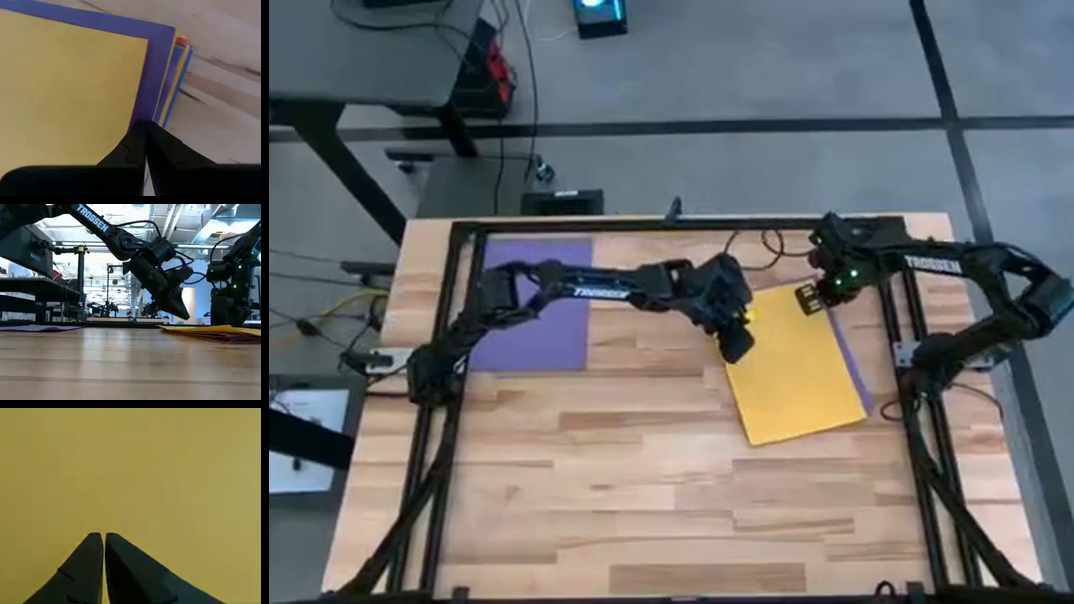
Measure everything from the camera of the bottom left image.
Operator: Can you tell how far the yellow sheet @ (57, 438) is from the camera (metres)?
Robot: About 0.153 m
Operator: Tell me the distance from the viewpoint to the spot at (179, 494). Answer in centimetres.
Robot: About 19.1 cm
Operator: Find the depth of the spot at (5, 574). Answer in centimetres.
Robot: About 12.5 cm
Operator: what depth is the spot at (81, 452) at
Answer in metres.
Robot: About 0.159 m
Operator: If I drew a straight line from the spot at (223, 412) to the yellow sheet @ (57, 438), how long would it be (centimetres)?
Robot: About 13.7 cm
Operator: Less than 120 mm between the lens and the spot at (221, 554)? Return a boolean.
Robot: False
